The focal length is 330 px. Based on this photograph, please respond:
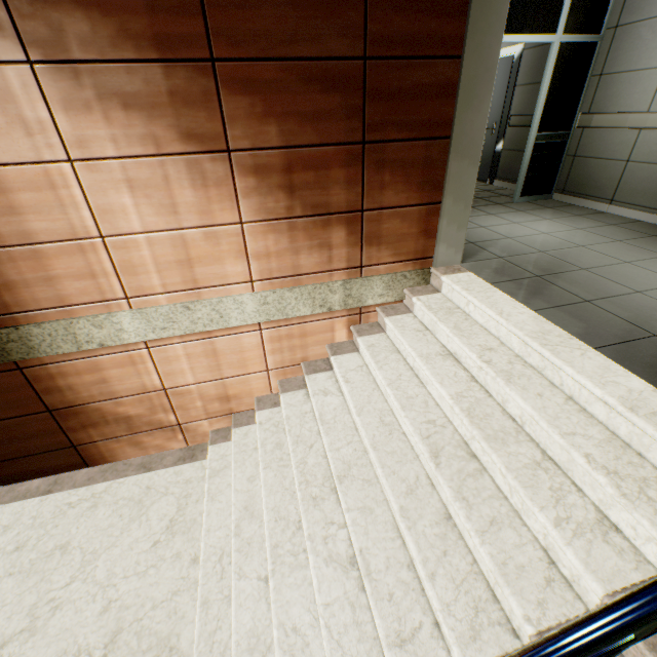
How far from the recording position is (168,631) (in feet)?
7.64

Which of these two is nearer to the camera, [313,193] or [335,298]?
[313,193]

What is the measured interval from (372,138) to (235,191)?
1113 millimetres

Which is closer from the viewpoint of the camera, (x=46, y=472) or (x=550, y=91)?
(x=46, y=472)

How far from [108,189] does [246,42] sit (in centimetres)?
132

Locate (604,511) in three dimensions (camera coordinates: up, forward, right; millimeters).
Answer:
(-867, 1555, 1304)

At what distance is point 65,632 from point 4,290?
251 centimetres

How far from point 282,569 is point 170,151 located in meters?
2.90

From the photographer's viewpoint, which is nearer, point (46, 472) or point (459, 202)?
point (459, 202)

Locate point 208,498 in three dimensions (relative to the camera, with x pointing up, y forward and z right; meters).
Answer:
(-1.53, 2.97, -1.08)

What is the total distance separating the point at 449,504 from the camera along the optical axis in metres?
1.92

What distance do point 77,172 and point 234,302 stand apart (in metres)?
1.36

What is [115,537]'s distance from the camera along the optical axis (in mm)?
2883

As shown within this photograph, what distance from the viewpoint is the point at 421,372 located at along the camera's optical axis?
8.55ft

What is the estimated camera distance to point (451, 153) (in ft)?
8.78

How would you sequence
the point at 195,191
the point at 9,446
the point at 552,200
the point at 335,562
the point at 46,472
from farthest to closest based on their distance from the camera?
the point at 552,200, the point at 46,472, the point at 9,446, the point at 195,191, the point at 335,562

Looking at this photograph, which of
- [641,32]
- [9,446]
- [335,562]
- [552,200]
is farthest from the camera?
[552,200]

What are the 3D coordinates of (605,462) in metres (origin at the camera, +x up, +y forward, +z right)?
(-0.65, 1.58, 1.33)

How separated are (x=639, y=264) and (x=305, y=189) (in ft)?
10.5

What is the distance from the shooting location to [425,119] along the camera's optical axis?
2525mm

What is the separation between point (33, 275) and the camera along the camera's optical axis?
2424 mm

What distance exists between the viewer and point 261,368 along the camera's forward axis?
132 inches

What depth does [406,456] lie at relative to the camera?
2.25m
